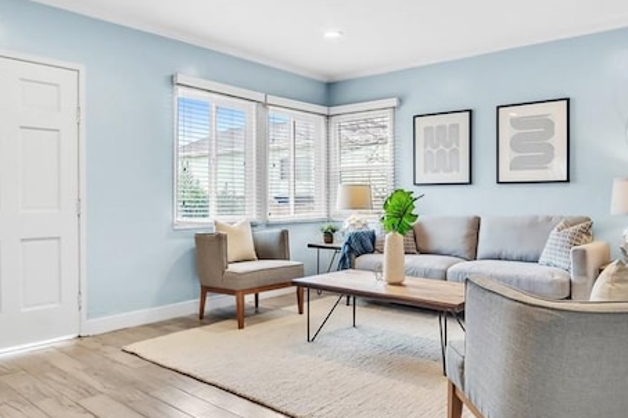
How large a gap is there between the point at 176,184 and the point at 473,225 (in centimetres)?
284

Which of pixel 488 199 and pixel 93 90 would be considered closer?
pixel 93 90

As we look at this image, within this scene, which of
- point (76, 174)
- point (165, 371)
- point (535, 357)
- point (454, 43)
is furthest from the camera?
point (454, 43)

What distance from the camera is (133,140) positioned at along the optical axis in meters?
4.12

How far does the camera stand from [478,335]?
5.36ft

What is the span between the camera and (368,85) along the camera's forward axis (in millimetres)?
5745

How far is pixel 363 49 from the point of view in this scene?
16.0ft

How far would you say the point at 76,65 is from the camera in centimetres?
376

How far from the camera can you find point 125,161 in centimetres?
406

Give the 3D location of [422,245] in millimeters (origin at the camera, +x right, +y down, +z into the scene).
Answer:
(1108, 368, 4975)

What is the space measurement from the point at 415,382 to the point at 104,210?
107 inches

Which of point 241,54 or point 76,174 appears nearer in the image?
point 76,174

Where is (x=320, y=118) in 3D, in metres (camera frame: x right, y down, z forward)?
(0.09, -1.10, 5.97)

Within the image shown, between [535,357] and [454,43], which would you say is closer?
[535,357]

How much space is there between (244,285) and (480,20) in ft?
9.57

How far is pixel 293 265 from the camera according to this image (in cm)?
442

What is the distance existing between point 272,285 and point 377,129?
2.40 metres

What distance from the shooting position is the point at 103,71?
3.92 m

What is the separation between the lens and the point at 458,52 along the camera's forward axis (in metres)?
4.91

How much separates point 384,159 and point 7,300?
12.6ft

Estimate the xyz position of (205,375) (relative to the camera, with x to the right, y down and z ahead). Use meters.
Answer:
(-0.64, 0.99, 2.93)

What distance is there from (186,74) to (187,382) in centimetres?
280

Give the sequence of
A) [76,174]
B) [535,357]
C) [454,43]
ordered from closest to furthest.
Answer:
1. [535,357]
2. [76,174]
3. [454,43]
